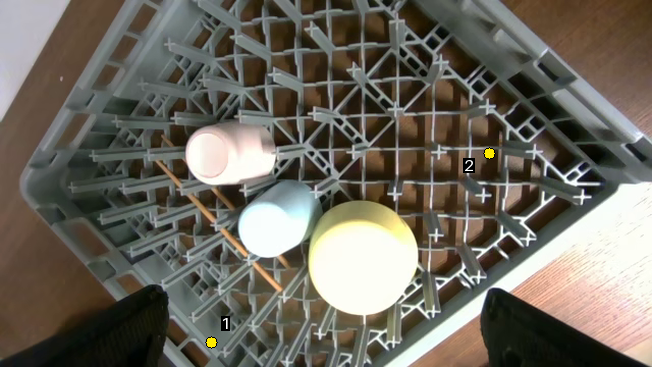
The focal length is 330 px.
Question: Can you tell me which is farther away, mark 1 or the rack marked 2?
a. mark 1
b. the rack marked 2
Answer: a.

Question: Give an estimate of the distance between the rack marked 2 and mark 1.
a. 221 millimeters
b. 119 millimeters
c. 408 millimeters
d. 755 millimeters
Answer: c.

